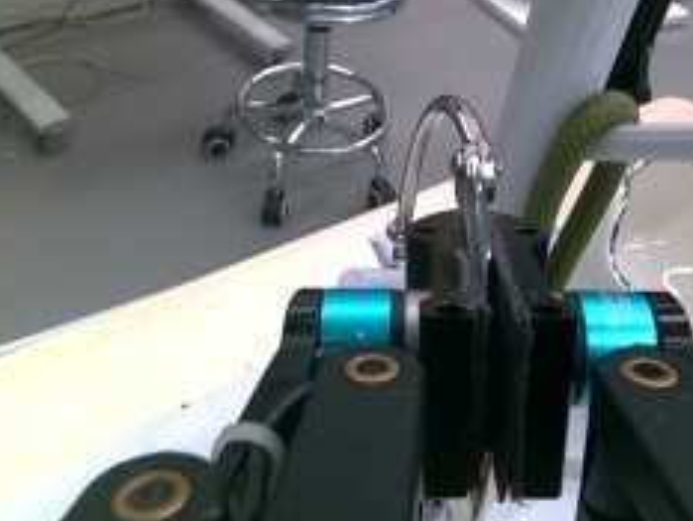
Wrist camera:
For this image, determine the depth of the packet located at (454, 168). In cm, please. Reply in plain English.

This image doesn't seem to have a packet in it.

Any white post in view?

yes

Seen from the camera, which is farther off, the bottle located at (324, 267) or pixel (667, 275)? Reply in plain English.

I can't see the bottle here.

